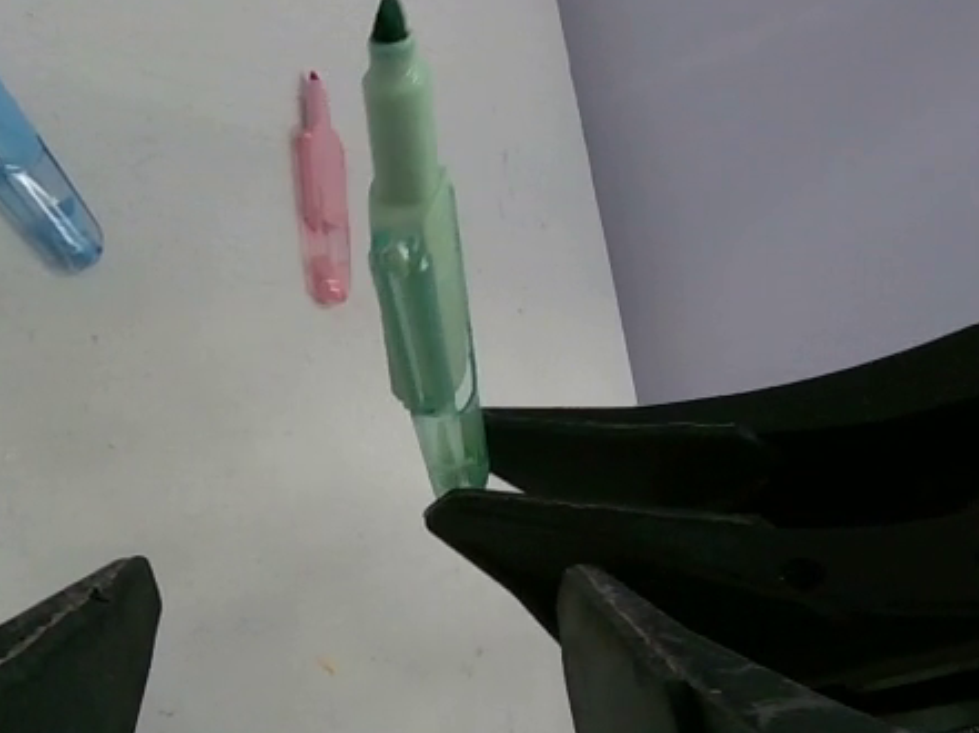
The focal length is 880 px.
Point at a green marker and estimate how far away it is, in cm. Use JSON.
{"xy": [418, 274], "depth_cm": 15.1}
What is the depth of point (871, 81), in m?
0.669
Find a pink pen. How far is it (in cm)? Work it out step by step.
Location: (320, 169)
Edges: (314, 72), (329, 304)
Size in the image = √((329 - 314)² + (304 - 72)²) = 232 px
Real size ≈ 11.8 cm
Distance from the camera = focal length · real size / size in the image = 880 · 11.8 / 232 = 44.8 cm
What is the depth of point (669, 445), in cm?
20.3
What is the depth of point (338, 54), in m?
0.456
